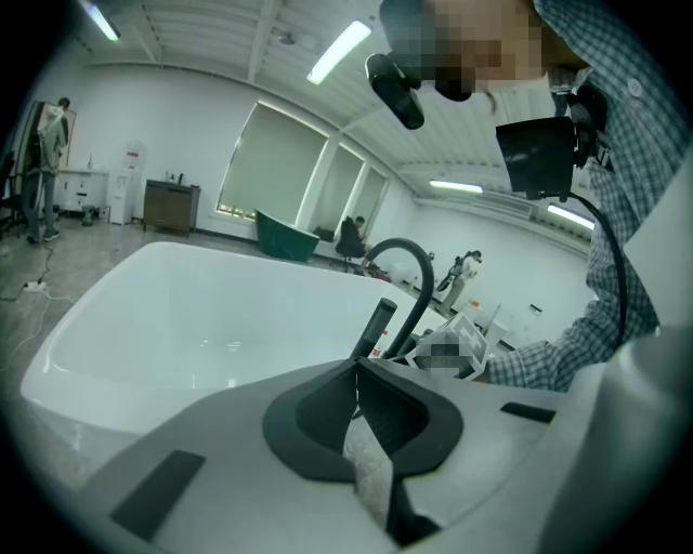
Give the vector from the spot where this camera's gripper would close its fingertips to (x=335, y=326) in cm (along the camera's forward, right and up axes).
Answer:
(103.0, -12.3, -31.4)

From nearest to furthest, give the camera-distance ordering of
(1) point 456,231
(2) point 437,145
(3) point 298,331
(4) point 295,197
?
(3) point 298,331
(2) point 437,145
(4) point 295,197
(1) point 456,231

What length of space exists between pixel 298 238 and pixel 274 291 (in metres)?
2.346

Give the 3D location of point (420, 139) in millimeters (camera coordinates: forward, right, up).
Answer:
(2524, 1372, 2703)

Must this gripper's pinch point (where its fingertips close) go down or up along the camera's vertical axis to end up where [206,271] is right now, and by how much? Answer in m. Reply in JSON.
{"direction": "up", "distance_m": 0.074}

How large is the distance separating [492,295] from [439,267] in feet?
5.220

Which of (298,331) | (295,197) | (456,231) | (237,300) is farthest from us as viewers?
(456,231)

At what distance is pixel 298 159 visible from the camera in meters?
3.028

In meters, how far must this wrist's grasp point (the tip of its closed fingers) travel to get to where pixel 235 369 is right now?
0.858

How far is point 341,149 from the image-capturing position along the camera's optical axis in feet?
10.951

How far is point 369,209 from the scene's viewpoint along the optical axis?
4.345m

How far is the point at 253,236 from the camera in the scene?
124.17 inches

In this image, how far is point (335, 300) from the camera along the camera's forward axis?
3.618ft

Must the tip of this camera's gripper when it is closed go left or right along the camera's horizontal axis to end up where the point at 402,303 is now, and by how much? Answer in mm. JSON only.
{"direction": "right", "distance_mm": 394}

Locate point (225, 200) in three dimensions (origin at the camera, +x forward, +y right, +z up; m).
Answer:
(2.670, -2.550, 1.523)

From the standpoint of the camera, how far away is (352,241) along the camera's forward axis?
3758mm

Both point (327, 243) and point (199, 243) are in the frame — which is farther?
point (327, 243)

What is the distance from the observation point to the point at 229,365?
62.3 centimetres

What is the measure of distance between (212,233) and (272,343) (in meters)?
3.224

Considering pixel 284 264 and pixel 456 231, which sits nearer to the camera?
pixel 284 264

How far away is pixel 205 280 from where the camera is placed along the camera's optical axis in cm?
63.4

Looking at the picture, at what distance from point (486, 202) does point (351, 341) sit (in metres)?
4.316

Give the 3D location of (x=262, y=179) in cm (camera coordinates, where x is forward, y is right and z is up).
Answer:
(286.6, -184.4, 201.0)

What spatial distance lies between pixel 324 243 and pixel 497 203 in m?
4.290

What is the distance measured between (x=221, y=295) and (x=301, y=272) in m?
0.451

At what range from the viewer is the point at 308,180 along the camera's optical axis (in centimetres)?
334.3

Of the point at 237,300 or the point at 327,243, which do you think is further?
the point at 327,243
